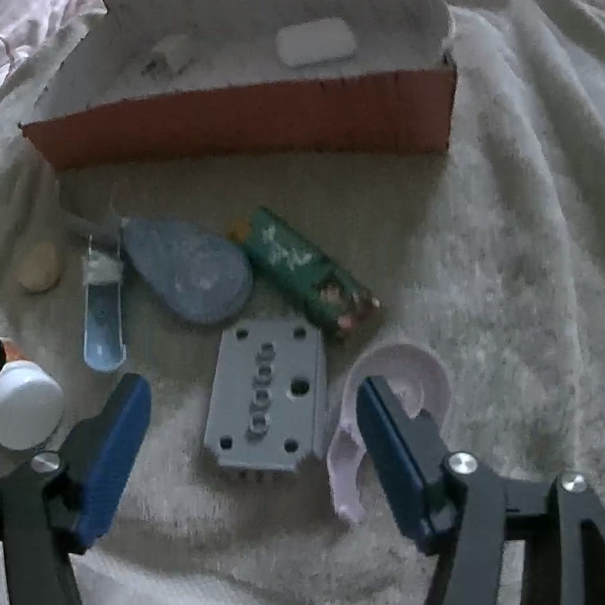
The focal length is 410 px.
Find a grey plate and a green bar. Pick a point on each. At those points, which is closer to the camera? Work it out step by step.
Grey plate: pixel (268, 405), depth ~ 14.2 cm
Green bar: pixel (311, 282), depth ~ 16.3 cm
Compare the depths: 14.2 < 16.3
Closer: grey plate
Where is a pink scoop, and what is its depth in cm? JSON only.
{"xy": [429, 379], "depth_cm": 13.7}
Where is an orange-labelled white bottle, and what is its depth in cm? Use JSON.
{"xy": [21, 405], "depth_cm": 15.5}
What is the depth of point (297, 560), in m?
0.12
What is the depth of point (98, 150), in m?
0.25
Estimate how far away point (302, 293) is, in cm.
16.2
